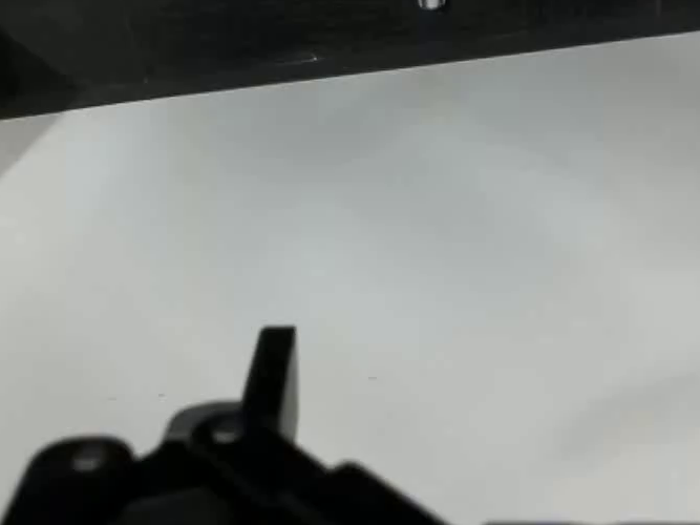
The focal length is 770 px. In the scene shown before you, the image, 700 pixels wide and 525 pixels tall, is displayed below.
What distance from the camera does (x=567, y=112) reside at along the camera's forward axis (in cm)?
98.1

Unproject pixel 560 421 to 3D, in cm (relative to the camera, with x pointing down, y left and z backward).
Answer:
(11.2, -14.8, -53.8)

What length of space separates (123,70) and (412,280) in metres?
0.773

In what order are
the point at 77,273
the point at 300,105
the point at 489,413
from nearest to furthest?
the point at 489,413 < the point at 77,273 < the point at 300,105

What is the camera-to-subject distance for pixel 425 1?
117.8 cm

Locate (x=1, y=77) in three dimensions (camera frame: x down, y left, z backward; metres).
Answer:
(-0.307, 0.578, -1.287)

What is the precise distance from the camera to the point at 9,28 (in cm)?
124.5

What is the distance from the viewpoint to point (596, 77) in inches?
42.14

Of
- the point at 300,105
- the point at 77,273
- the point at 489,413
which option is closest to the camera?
the point at 489,413

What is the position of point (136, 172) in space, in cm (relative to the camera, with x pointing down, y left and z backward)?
(-11.7, 27.7, -100.7)

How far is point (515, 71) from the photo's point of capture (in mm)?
1128

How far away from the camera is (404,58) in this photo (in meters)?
1.223

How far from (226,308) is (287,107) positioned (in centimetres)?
50.2

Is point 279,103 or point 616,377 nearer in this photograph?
point 616,377

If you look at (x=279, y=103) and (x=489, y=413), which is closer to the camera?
(x=489, y=413)

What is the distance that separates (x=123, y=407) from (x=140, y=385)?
0.084ft

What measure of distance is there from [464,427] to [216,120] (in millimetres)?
725

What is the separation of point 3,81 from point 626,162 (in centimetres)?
100.4

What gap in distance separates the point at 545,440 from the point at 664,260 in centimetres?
24.5

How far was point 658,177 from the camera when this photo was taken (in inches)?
31.73

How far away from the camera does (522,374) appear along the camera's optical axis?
0.583 m

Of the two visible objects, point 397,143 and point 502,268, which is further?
point 397,143

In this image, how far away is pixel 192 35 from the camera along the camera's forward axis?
1224mm
